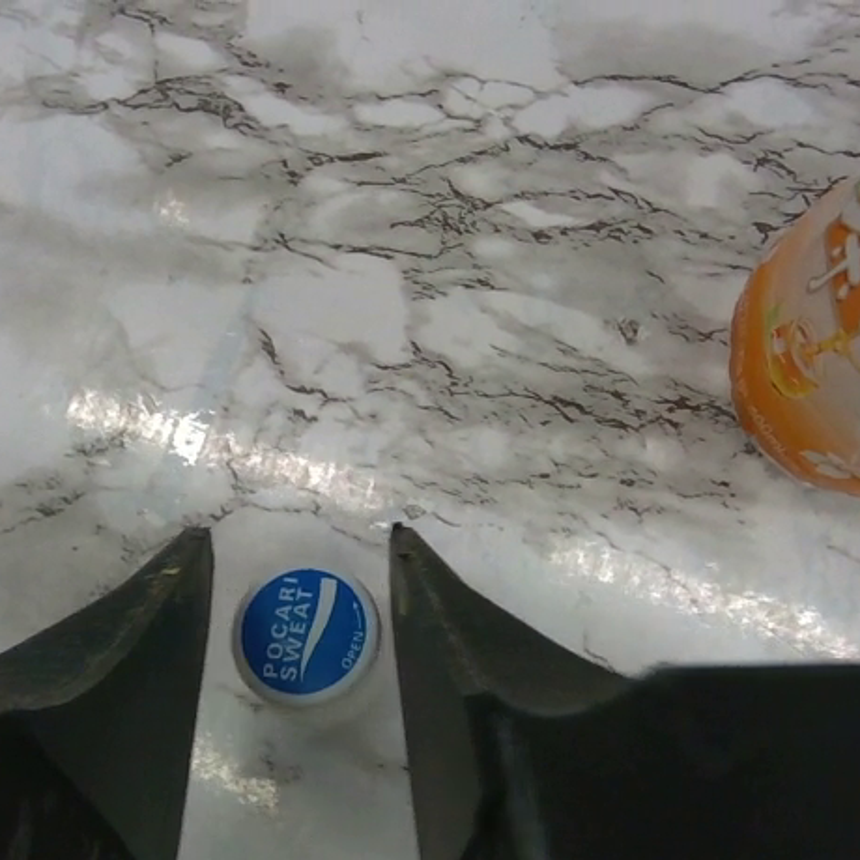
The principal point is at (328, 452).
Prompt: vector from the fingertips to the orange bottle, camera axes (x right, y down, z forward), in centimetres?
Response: [9.3, -4.3, -2.3]

